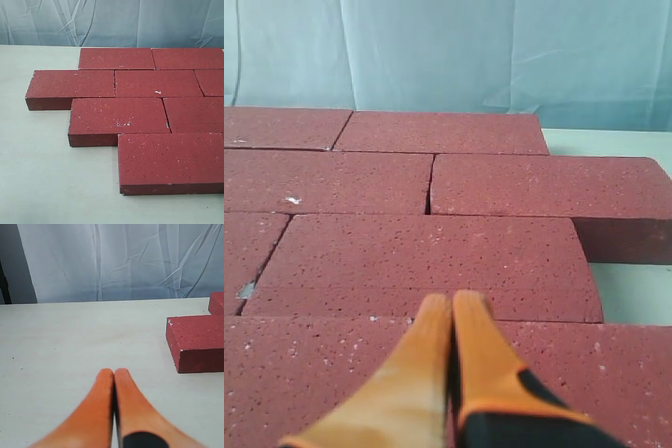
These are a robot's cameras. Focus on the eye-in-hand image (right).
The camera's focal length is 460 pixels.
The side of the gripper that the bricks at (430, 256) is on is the left.
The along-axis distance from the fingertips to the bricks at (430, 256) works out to 8.4 inches.
